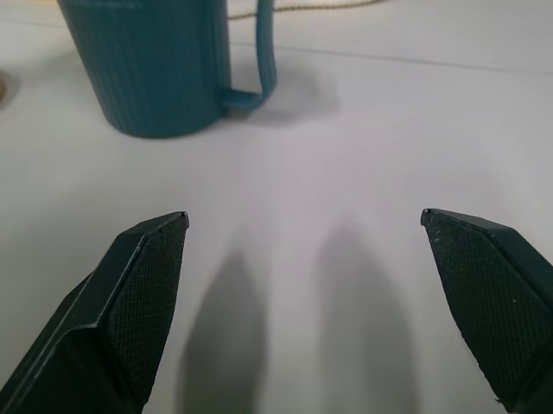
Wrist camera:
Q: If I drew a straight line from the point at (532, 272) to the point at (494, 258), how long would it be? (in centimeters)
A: 0.7 cm.
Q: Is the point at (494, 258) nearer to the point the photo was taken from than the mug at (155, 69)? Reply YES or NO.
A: YES.
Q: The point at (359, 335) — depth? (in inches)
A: 4.3 in.
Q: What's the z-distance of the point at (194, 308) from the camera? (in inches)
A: 4.5 in.
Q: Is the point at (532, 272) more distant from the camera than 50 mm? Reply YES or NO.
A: YES.
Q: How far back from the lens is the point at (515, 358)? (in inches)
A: 2.5 in.
